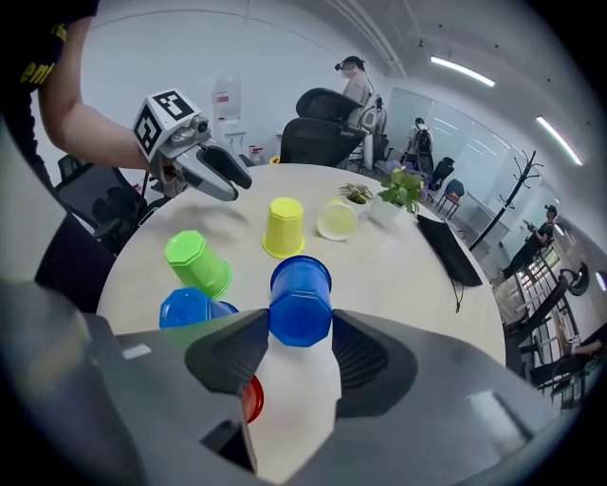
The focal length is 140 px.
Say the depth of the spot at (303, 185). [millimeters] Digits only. 429
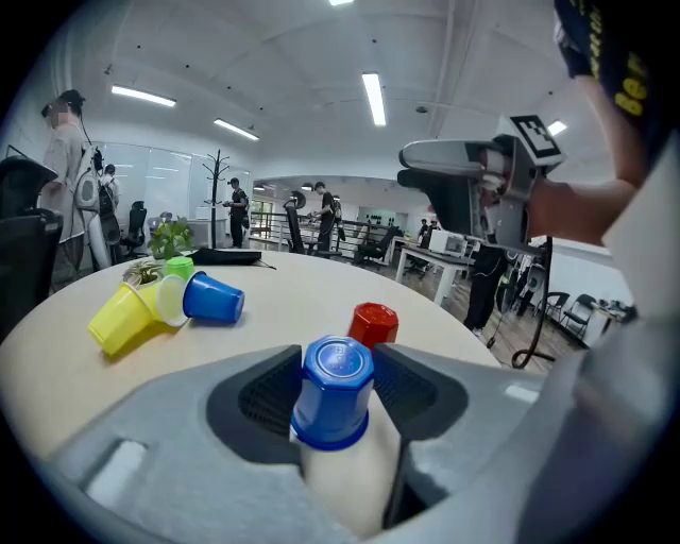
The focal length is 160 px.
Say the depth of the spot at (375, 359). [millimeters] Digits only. 91
